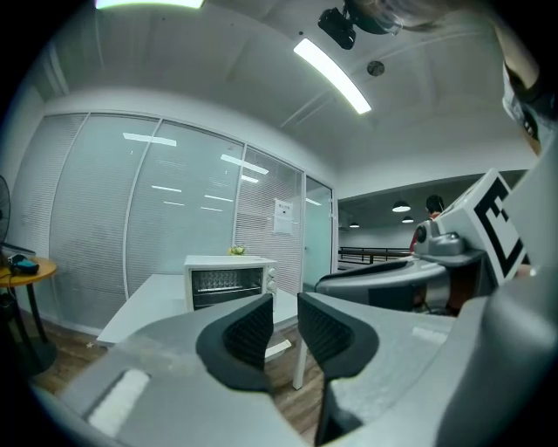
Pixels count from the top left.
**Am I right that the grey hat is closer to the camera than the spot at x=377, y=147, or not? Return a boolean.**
not found

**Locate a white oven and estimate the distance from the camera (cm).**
x=229, y=282, 73 cm

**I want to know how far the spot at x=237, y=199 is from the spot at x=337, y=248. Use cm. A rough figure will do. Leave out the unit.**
221

